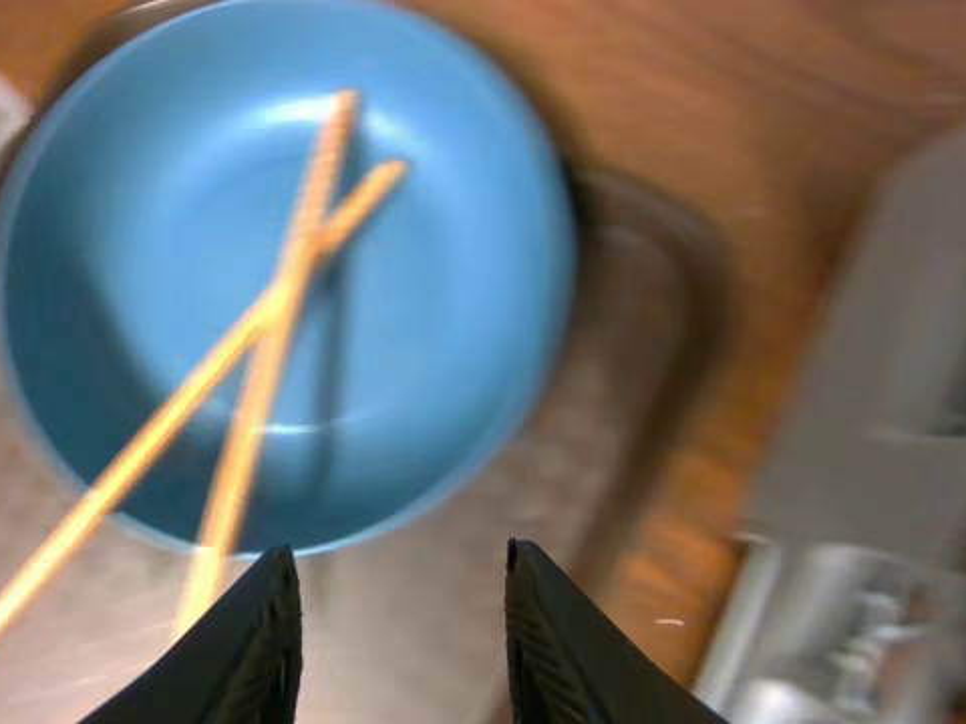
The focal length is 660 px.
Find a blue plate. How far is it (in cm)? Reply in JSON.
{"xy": [155, 171], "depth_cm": 27.0}
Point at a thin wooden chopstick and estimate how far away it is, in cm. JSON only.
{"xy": [302, 238], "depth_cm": 24.1}
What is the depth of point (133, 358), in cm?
26.6
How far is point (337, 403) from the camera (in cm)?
25.9
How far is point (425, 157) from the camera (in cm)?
25.9
